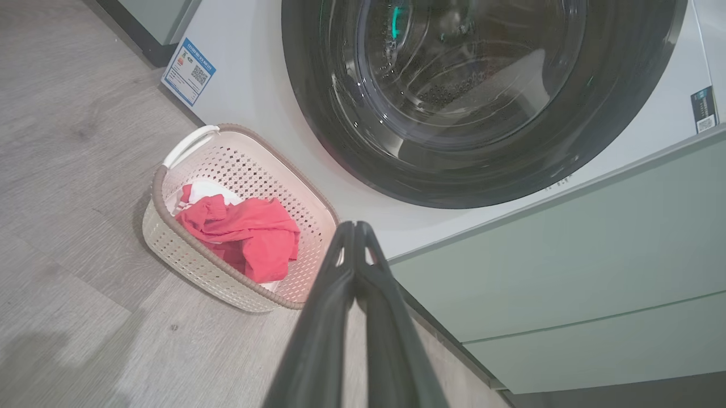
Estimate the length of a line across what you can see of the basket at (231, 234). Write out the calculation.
True size ~ 26.0 cm
Endpoints: (195, 283), (286, 162)
Size in the image = sqrt((286 - 195)**2 + (283 - 162)**2) = 151 px
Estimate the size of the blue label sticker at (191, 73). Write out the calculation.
True size ~ 7.6 cm
Endpoints: (172, 61), (207, 83)
Size in the image = sqrt((207 - 172)**2 + (83 - 61)**2) = 41 px
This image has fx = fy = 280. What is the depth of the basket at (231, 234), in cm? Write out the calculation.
Depth = focal length * true size / size in the image = 280 * 26.0 / 151 = 48.2 cm
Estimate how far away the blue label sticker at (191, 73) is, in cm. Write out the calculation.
Depth = focal length * true size / size in the image = 280 * 7.6 / 41 = 51.9 cm
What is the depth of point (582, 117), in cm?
37.7
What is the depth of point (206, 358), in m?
0.43
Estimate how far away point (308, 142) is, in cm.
53.7
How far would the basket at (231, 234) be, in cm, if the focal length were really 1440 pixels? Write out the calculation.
Depth = focal length * true size / size in the image = 1440 * 26.0 / 151 = 247.9 cm
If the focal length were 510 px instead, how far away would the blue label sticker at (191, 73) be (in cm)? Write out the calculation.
Depth = focal length * true size / size in the image = 510 * 7.6 / 41 = 94.5 cm
